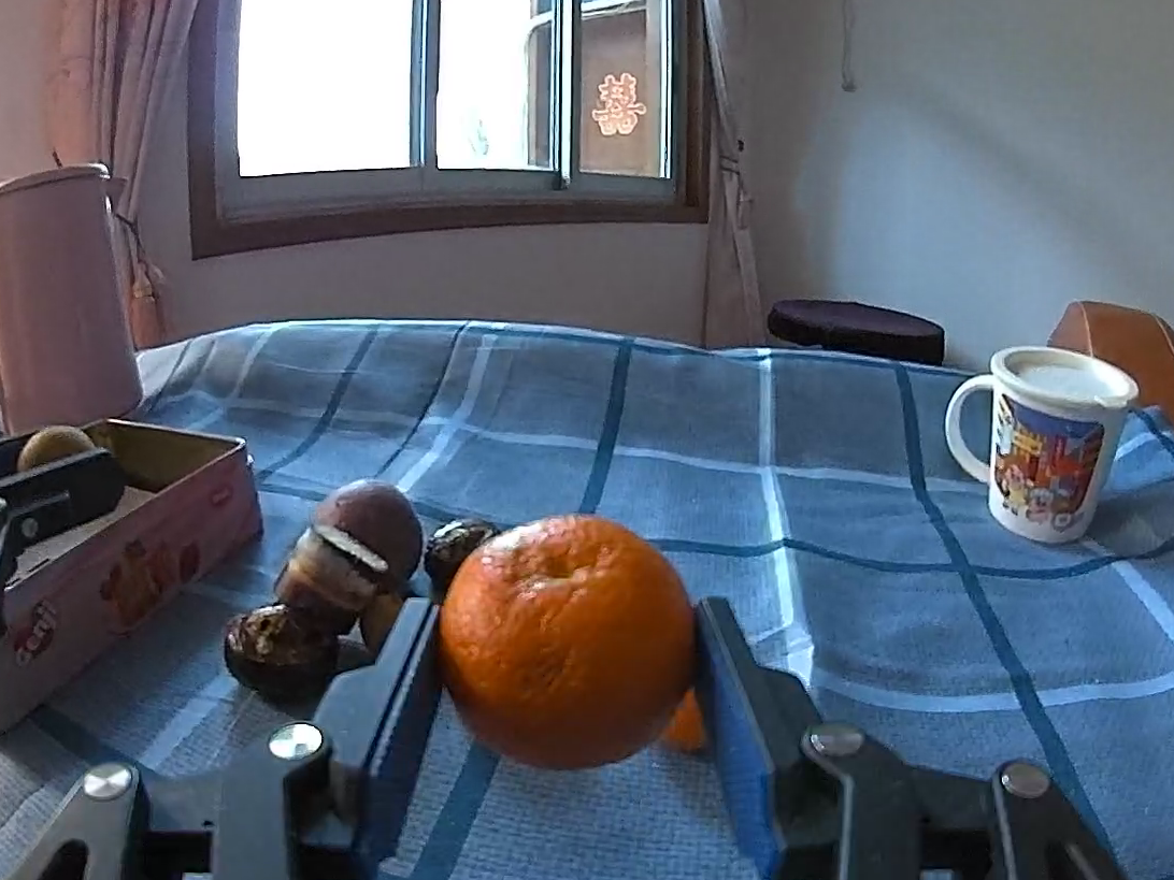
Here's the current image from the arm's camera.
**Would pushing the printed mug seen at (1062, 407) toward the small brown oval fruit seen at (369, 509) send it rightward in this image?
A) yes
B) no**
B

**To crop this photo so the printed mug seen at (1062, 407) stays in but the pink jug seen at (58, 364) is cut off, which side should I trim from, right or left?
A) right
B) left**
B

**If a tape measure were stretched from the pink jug seen at (58, 364) to the small brown oval fruit seen at (369, 509), which way would it unroll in the image, left or right?
A) left
B) right**
B

**Dragging both straight at the camera, does the pink jug seen at (58, 364) reach it before the printed mug seen at (1062, 407)?
A) yes
B) no**
B

**If paint floods the photo upward from the bottom, does the large round orange seen at (567, 625) stay clear of it longer than the pink jug seen at (58, 364)?
A) yes
B) no**
B

**If the arm's fingers were set just wide enough for the large round orange seen at (567, 625), would they be too wide for the printed mug seen at (1062, 407)?
A) no
B) yes**
A

